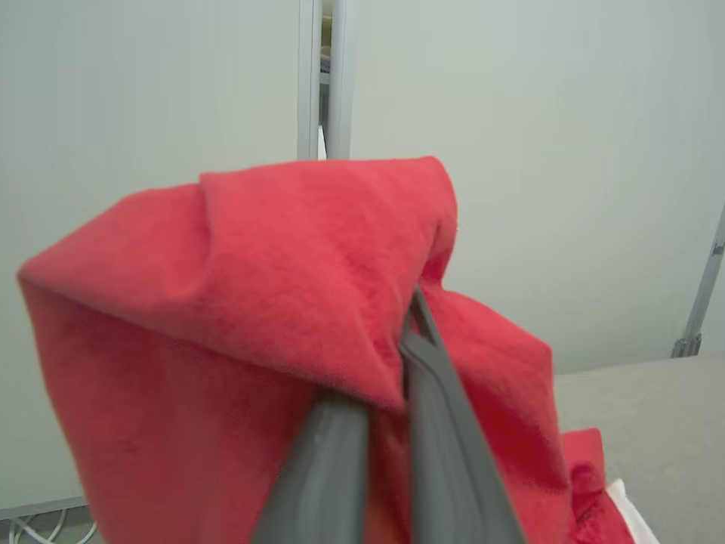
Input: I'd like the distance from the camera to the spot at 655,186.
Output: It's roughly 817 mm from the lens.
Input: how far is the spot at 109,48 from the spot at 300,81 in real life
Output: About 231 mm apart.
Input: Which one is more distant from the lens: the spot at 600,191 or the spot at 109,48?
Output: It would be the spot at 600,191.
Input: Check whether the distance from the camera to the spot at 695,177 is below 400 mm.
Output: Nope
Input: How far from the camera would you say the spot at 300,81 is?
Output: The spot at 300,81 sits about 533 mm away.
Input: Could you estimate how far the spot at 168,26 is from the camera?
Output: Looks like 467 mm.
